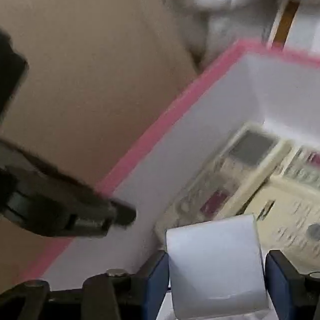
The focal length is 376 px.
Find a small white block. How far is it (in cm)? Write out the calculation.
Location: (215, 269)
Edge pixels: (209, 222), (222, 317)
Span in the image = √((222 − 209)² + (317 − 222)²) = 96 px
Real span ≈ 3.5 cm
Depth = focal length × real span ÷ span in the image = 376 × 3.5 ÷ 96 = 13.7 cm
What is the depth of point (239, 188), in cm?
32.0
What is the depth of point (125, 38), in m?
0.335
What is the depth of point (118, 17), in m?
0.320
